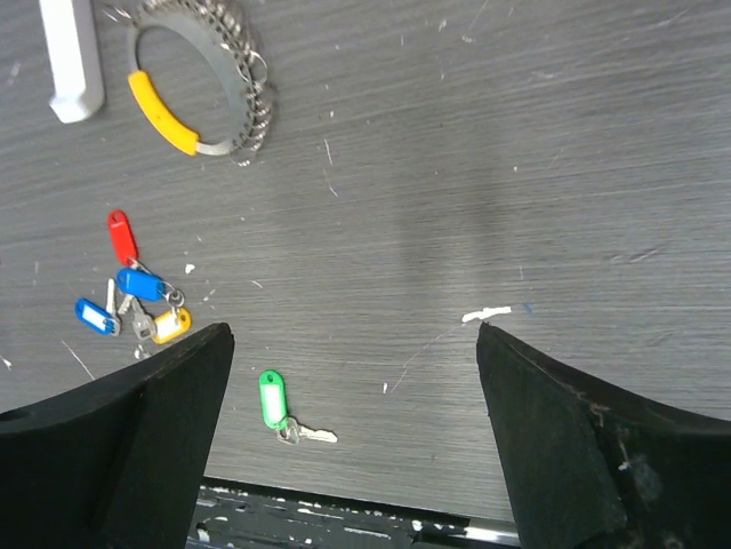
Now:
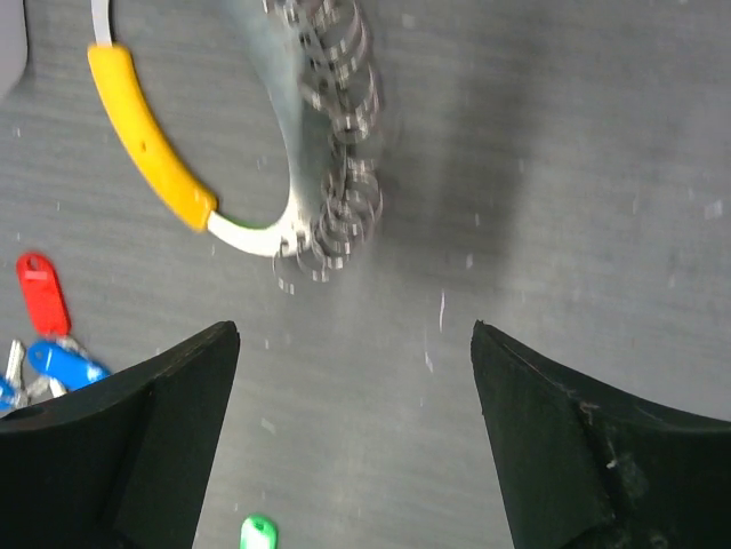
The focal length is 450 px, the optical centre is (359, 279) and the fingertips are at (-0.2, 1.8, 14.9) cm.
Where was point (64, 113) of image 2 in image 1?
[124, 119]
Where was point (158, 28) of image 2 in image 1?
[158, 55]
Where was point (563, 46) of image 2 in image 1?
out of view
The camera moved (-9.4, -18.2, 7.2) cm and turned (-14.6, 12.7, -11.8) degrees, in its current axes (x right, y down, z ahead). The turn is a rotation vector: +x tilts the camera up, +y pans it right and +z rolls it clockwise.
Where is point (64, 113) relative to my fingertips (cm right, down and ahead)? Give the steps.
Match in image 1: (124, 119)
Lens distortion: small
With the camera's turn undone = (124, 119) rotated by (14.6, -12.7, 11.8) degrees = (-12, -147)
Parallax in y = -147 - 113 = -260 px
Pixels from centre = -147 - 279 = -426 px
Depth = (focal length * move down - pixels from centre * move ahead) / parallax = (450 * (-18.2) - (-426) * 7.2) / (-260) = (-8190 - (-3067.2)) / (-260) = -5122.8 / (-260) = 19.7 cm
Right of the camera ≈ -13.1 cm
Down from the camera ≈ -7.4 cm
Offset = (right, down, depth) - fingertips = (-13.1, -7.4, 19.7) - (-0.2, 1.8, 14.9) = (-12.9, -9.2, 4.8) cm
Between the fingers? no
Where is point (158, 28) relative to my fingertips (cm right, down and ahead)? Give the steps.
Match in image 1: (158, 55)
Lens distortion: small
With the camera's turn undone = (158, 55) rotated by (14.6, -12.7, 11.8) degrees = (46, -231)
Parallax in y = -231 - 28 = -259 px
Pixels from centre = -231 - 279 = -510 px
Depth = (focal length * move down - pixels from centre * move ahead) / parallax = (450 * (-18.2) - (-510) * 7.2) / (-259) = (-8190 - (-3672)) / (-259) = -4518 / (-259) = 17.4 cm
Right of the camera ≈ -7.9 cm
Down from the camera ≈ -9.8 cm
Offset = (right, down, depth) - fingertips = (-7.9, -9.8, 17.4) - (-0.2, 1.8, 14.9) = (-7.7, -11.6, 2.5) cm
Between the fingers? no
